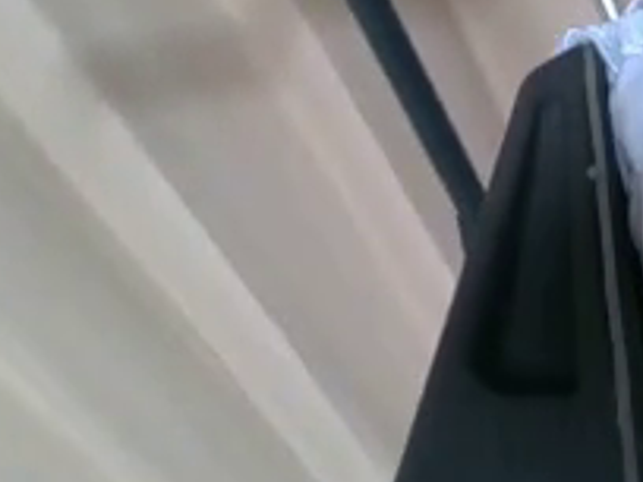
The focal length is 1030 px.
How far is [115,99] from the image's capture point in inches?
28.41

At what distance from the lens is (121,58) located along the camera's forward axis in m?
0.69

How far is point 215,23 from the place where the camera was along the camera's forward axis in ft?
2.16

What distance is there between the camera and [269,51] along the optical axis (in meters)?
0.67

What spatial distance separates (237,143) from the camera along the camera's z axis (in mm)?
729

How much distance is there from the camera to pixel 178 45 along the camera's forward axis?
0.68m

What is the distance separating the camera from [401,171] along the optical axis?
74.2 centimetres

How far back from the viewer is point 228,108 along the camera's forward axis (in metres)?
0.71

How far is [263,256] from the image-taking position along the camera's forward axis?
2.655 feet
